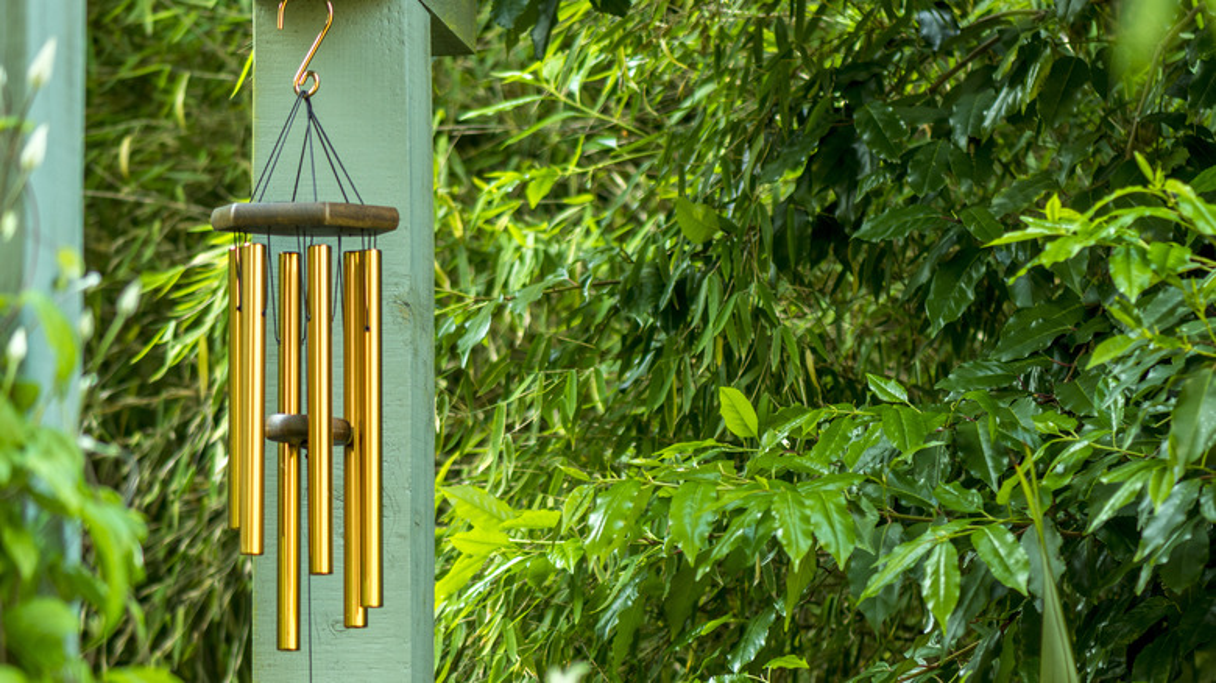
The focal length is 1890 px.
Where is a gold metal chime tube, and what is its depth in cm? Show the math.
Pixel: (289, 454)
Opposite edges: (289, 251), (289, 647)
Span in the image = 647 - 251 = 396 px
Real span: about 29.2 cm
Depth = focal length * real span / span in the image = 1890 * 29.2 / 396 = 139.4 cm
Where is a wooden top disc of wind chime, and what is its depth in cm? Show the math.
Pixel: (304, 219)
Opposite edges: (211, 219), (399, 219)
Span in the image = 399 - 211 = 188 px
Real span: about 13.4 cm
Depth = focal length * real span / span in the image = 1890 * 13.4 / 188 = 134.7 cm
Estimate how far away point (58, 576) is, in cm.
90.6
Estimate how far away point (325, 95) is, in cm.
151.8
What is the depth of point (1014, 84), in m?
1.574
